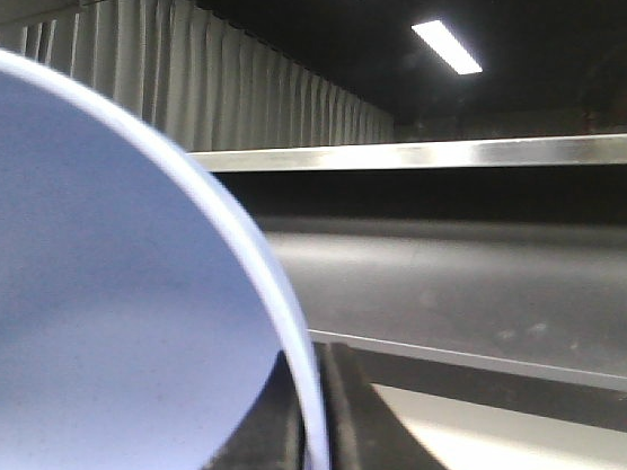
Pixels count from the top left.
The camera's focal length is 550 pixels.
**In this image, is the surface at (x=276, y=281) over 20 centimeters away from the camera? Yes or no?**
no

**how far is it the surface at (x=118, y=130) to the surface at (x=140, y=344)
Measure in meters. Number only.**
0.080

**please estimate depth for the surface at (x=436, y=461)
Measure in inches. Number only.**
2.9

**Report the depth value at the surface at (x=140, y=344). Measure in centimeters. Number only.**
15.0

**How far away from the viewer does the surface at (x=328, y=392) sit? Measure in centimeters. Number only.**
9.2

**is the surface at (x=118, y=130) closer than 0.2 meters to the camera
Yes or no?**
yes

